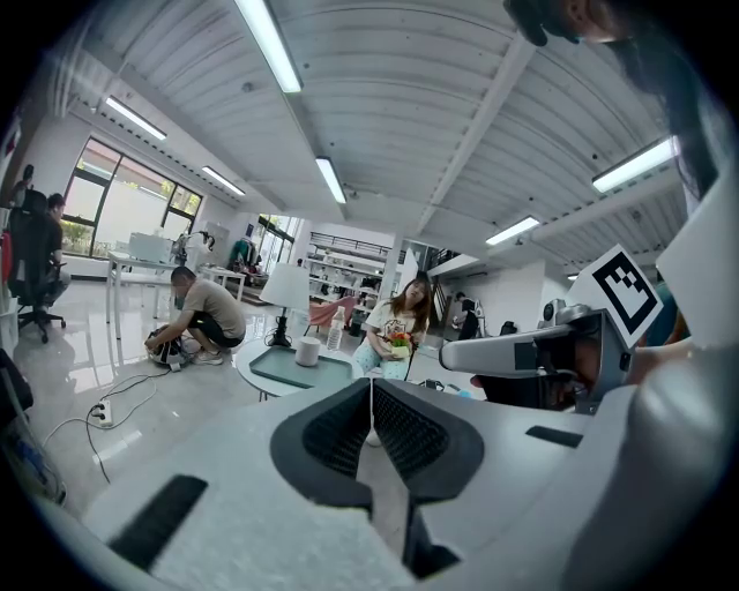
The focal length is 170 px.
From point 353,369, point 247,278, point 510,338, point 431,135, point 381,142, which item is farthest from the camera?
point 247,278

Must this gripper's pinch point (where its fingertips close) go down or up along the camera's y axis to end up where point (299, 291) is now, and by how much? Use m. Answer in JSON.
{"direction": "up", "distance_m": 0.064}

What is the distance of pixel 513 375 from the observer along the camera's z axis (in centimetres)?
9.5

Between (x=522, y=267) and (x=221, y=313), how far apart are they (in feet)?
20.45

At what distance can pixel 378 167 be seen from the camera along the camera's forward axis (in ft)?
7.76

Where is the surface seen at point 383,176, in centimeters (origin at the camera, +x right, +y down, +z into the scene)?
(22.2, -193.5, 253.3)

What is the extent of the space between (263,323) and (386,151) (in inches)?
133.64

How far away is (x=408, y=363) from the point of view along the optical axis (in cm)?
133.0

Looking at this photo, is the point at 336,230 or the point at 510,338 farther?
the point at 336,230

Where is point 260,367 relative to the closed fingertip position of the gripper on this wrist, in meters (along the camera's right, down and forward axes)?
(-0.366, 0.187, 0.380)

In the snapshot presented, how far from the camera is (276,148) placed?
2098 millimetres

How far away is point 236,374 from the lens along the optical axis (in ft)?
4.25

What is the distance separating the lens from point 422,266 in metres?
5.93

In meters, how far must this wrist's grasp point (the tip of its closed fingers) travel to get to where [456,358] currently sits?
0.06

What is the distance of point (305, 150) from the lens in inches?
84.28

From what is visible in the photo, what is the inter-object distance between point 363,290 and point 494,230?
3.20m

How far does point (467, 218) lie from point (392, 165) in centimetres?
187.8

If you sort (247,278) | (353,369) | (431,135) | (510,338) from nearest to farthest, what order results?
1. (510,338)
2. (353,369)
3. (431,135)
4. (247,278)

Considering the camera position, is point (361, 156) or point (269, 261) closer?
point (361, 156)

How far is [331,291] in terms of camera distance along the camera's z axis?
13.654 ft

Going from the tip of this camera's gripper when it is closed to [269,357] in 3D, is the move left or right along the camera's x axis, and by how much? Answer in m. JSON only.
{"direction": "left", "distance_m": 0.382}

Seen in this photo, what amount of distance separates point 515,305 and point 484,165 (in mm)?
3977

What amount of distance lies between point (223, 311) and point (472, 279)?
7.00 meters

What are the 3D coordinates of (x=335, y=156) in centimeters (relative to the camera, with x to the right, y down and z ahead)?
(-53.3, -210.8, 223.5)

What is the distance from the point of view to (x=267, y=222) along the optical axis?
5.11 meters

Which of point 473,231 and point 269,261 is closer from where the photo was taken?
point 473,231

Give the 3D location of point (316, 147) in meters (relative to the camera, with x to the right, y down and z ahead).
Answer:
(-0.744, -2.055, 1.955)
